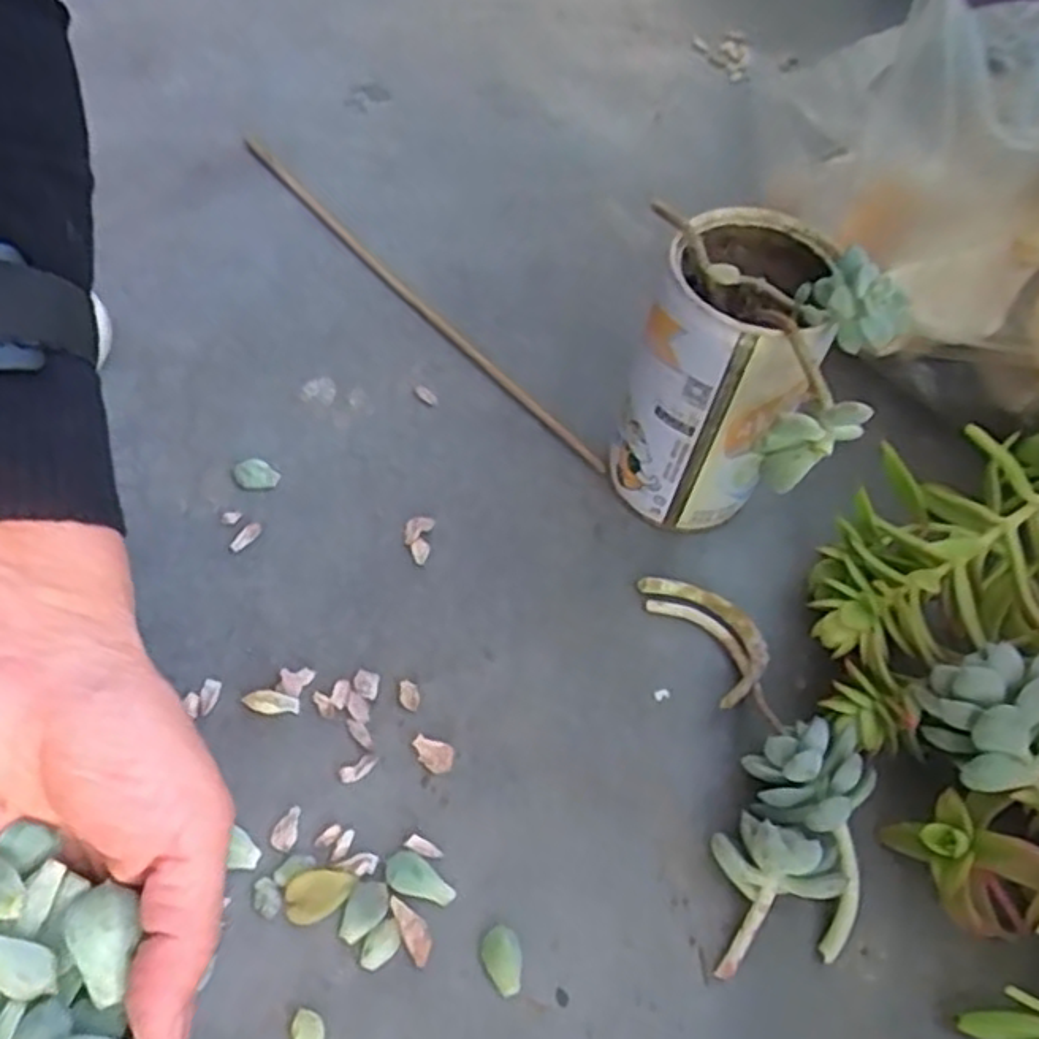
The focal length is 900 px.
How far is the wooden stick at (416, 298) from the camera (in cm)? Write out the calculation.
Endpoints: (245, 141), (605, 473)
True span: about 24.6 cm
Apparent span = sqrt((605 - 245)^2 + (473 - 141)^2) = 490 px
Depth = focal length * true span / apparent span = 900 * 24.6 / 490 = 45.2 cm
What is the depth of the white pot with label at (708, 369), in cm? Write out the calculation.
Endpoints: (769, 209), (682, 532)
True span: about 13.5 cm
Apparent span = sqrt((769 - 682)^2 + (532 - 209)^2) = 335 px
Depth = focal length * true span / apparent span = 900 * 13.5 / 335 = 36.3 cm
